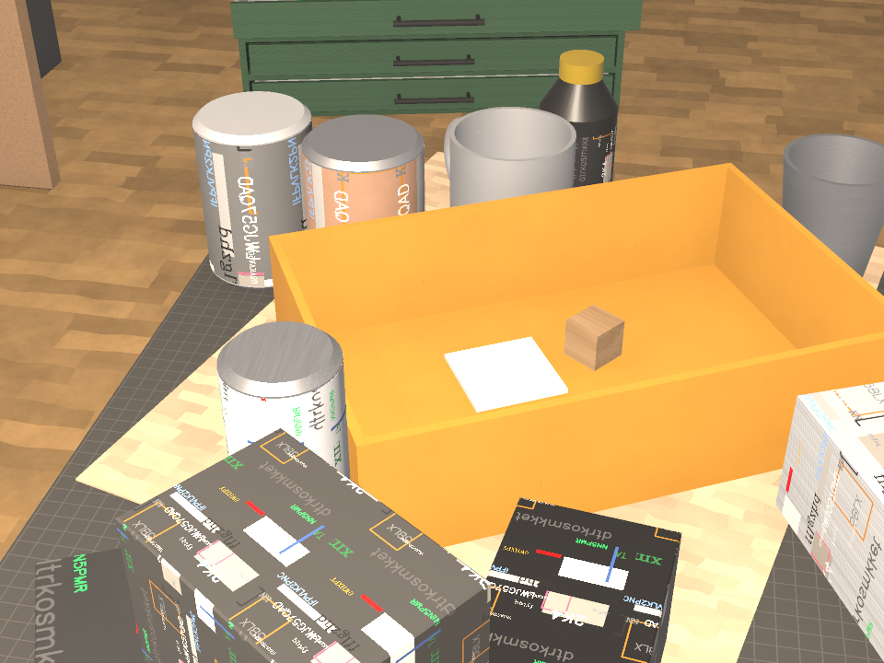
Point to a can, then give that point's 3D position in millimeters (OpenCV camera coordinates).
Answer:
(250, 180), at (-118, -93, 761)

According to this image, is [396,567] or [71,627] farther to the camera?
[71,627]

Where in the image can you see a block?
(594, 337)

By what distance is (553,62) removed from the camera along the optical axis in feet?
8.14

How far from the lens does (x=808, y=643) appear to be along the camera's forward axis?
0.56 m

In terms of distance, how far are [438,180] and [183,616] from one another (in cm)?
60.3

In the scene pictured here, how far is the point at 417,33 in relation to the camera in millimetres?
2211

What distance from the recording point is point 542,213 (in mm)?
764

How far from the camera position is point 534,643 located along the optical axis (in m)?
0.48

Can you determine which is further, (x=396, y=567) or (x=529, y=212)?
(x=529, y=212)

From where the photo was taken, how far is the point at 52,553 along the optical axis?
613mm

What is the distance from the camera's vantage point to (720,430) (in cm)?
63.1

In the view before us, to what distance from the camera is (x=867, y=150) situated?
31.49 inches

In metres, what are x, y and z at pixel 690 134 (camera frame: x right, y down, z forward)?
(0.491, -0.389, 2.459)

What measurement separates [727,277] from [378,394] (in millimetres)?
257

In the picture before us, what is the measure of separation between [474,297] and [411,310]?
4.2 centimetres

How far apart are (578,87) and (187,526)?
0.54 m

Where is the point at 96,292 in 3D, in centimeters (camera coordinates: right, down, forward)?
(-55.3, -6.3, 198.6)

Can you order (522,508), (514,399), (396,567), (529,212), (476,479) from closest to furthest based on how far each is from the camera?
1. (396,567)
2. (522,508)
3. (476,479)
4. (514,399)
5. (529,212)
